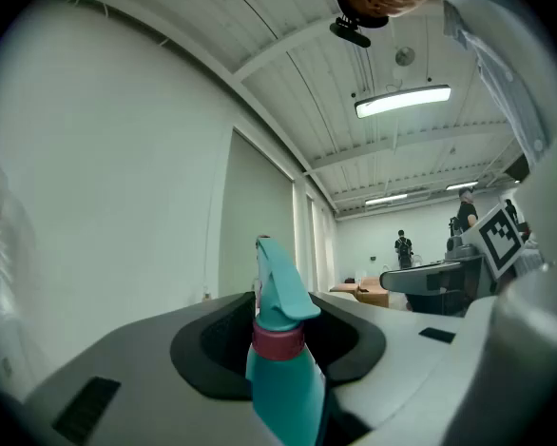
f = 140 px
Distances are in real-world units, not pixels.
Q: How far apart, point to point, are the spot at 182,197 and the spot at 254,216? Round it.
A: ~0.8 m.
Q: Tell me the distance between the camera and the spot at 381,266. Round it.
A: ~3.8 m.
Q: depth of the spot at 351,205
Round it.
A: ~4.3 m.
Q: The spot at 310,110 — depth? Round it.
A: ~1.5 m.
Q: depth check: the spot at 409,207 beyond the spot at 254,216? True or false?
A: True.
Q: Camera distance of the spot at 182,197? Round it.
A: ~0.7 m.
Q: 3 m — is the spot at 252,224 closer than that to the camera? True or false?
A: True.
